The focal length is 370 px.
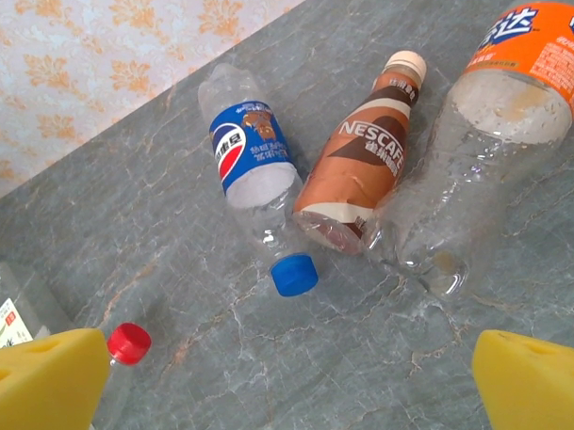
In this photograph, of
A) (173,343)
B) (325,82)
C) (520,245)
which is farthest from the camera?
(325,82)

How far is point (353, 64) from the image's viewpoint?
0.35 m

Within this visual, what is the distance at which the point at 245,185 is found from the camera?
0.914ft

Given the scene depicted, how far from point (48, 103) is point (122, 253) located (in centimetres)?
24.7

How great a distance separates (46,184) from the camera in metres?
0.54

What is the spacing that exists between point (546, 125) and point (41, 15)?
0.48 meters

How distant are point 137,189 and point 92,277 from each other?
10.9 cm

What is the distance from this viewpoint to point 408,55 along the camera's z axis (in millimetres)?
284

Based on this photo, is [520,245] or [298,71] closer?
[520,245]

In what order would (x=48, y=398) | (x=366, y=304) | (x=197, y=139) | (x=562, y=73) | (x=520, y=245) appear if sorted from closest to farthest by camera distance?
(x=48, y=398)
(x=562, y=73)
(x=520, y=245)
(x=366, y=304)
(x=197, y=139)

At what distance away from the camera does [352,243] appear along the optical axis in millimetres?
241

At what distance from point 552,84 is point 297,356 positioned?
23.0 centimetres

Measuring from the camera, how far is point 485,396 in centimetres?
8.9

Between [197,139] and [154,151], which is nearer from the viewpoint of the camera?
[197,139]

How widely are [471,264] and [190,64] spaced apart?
0.42m

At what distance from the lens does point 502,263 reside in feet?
0.75

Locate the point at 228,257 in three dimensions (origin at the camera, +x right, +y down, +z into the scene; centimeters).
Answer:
(-5.2, 3.8, 33.0)

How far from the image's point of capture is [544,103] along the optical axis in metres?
0.19

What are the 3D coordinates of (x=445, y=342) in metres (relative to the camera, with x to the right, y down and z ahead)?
(0.097, 0.078, 0.226)

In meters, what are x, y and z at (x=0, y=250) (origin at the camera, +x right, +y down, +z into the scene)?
(-0.415, 0.052, 0.532)

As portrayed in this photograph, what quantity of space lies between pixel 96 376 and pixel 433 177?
0.18 meters

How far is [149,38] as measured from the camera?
1.420ft
